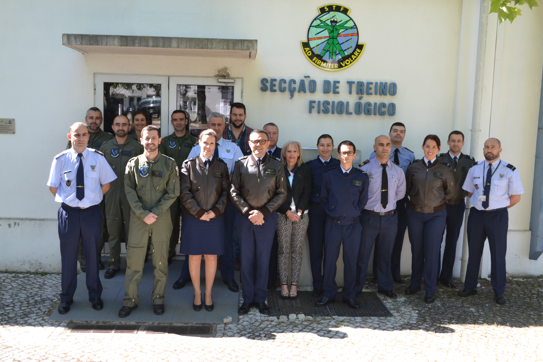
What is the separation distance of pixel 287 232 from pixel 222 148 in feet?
4.18

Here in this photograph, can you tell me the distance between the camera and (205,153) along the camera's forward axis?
4148mm

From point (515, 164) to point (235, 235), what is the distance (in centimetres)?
416

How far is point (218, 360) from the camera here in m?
3.46

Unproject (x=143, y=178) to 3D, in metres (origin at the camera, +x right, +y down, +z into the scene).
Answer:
(-1.28, -0.02, 4.08)

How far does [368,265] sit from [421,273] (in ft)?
2.79

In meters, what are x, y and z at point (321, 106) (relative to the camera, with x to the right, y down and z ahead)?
(0.71, -1.05, 5.78)

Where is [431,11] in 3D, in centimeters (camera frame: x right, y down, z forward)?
(226, -239, 577)

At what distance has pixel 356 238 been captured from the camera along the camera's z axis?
464 centimetres

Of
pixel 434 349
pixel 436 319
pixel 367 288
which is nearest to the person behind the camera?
pixel 434 349

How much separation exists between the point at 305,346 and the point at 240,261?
1.84 metres

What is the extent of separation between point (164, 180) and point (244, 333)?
1700mm

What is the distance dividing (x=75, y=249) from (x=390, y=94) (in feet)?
14.7

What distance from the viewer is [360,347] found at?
12.3 ft

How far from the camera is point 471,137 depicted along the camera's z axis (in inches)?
226

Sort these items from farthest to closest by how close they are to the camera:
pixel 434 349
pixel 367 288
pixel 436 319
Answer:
pixel 367 288, pixel 436 319, pixel 434 349

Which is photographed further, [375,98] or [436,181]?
[375,98]

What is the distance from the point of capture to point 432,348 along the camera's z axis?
3740mm

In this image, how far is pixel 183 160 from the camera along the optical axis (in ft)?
17.1

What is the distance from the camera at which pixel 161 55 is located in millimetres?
5602

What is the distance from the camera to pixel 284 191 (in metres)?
4.37

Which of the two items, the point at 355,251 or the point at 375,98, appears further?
the point at 375,98
